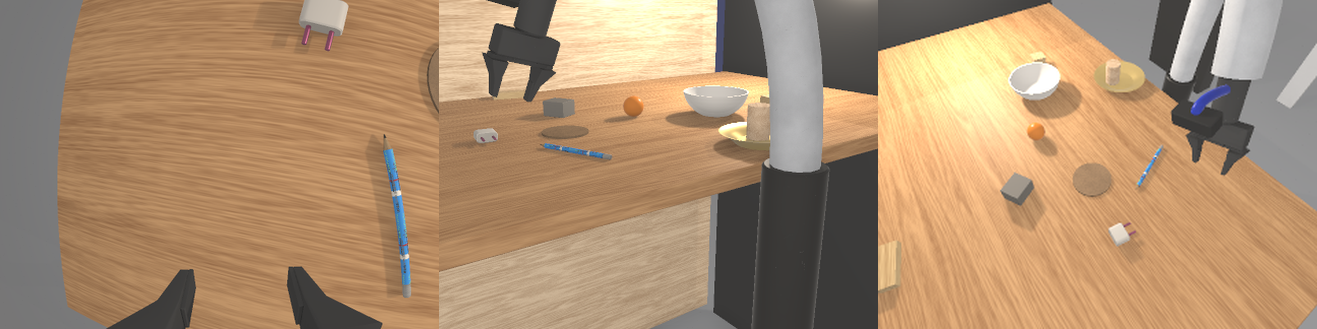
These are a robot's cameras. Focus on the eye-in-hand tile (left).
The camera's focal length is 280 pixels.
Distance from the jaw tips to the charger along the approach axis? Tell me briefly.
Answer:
0.107 m or so.
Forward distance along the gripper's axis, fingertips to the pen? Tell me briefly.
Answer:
The pen is 0.066 m ahead.
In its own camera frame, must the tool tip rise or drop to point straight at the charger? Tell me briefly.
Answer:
Move up in the image.
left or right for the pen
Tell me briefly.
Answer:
Confirmed: right.
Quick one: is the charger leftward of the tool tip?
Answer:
no
